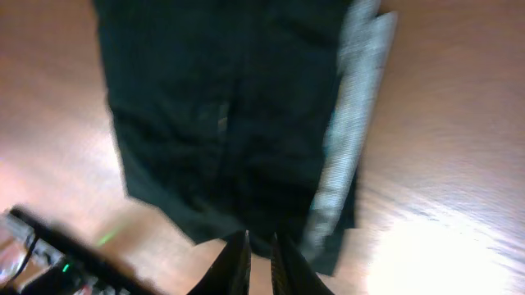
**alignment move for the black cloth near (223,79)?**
Left: 3.6 cm and up: 2.4 cm.

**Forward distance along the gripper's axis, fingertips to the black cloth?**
Roughly 18.5 cm.

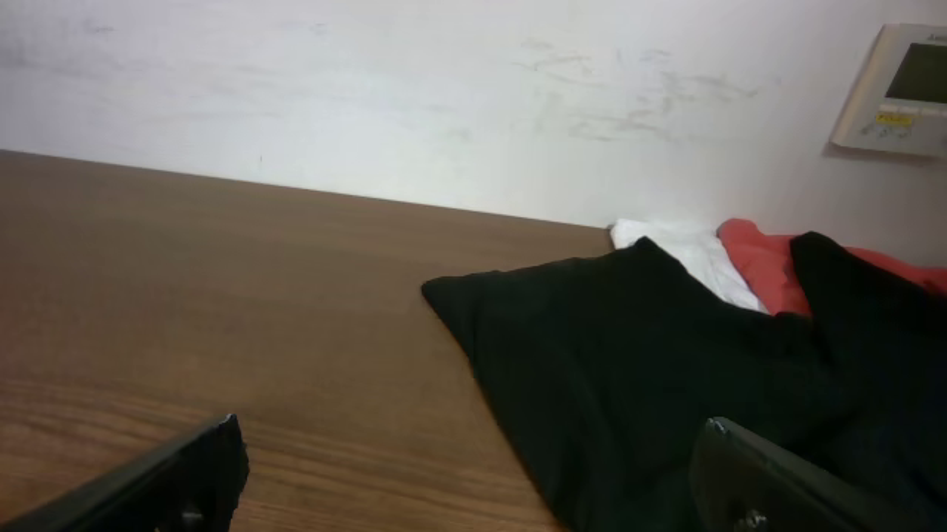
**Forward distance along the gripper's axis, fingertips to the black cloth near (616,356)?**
Roughly 25.0 cm.

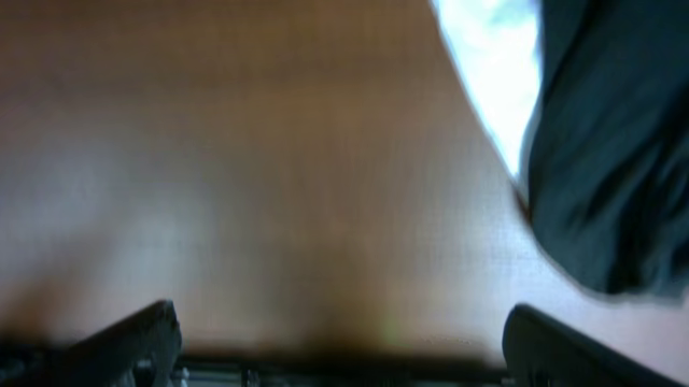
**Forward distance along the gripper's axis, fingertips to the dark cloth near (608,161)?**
Roughly 12.5 cm.

